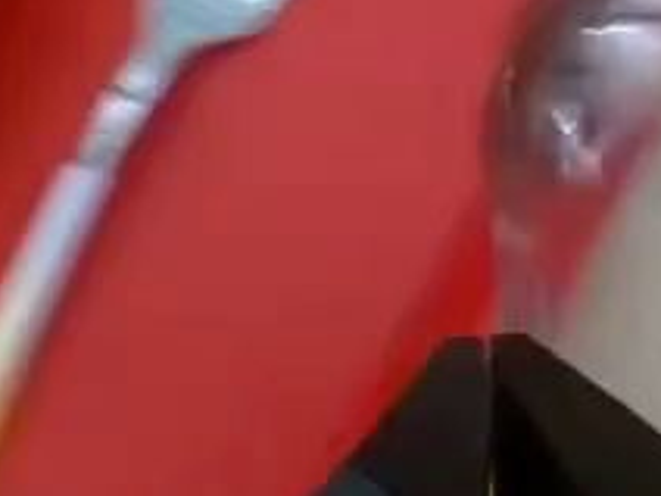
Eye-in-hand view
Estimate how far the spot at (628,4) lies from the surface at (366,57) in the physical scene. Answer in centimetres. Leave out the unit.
5.5
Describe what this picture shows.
A blurry close-up shows a utensil with a pale handle on a red surface at the left, a shiny, see-through rounded object at the upper right, and dark gripper fingers at the bottom.
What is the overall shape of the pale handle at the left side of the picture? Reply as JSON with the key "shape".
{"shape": "long and thin"}
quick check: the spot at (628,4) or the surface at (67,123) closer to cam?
spot at (628,4)
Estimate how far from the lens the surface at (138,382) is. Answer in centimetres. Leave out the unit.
18.3
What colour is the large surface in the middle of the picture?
Red
